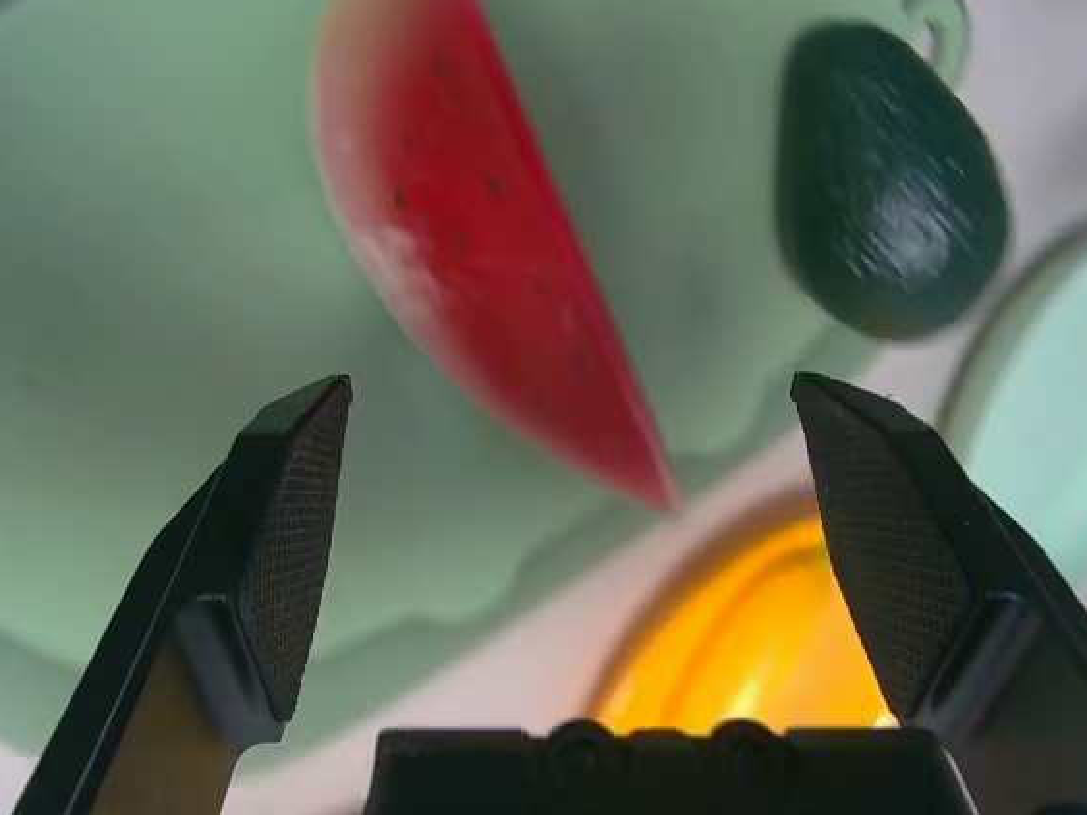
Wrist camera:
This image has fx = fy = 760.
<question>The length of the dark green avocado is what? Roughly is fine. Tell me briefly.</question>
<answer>close to 86 millimeters</answer>
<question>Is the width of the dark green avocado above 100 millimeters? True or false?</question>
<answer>false</answer>
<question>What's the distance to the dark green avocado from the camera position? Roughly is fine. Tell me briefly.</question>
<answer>Estimated at 210 millimeters.</answer>
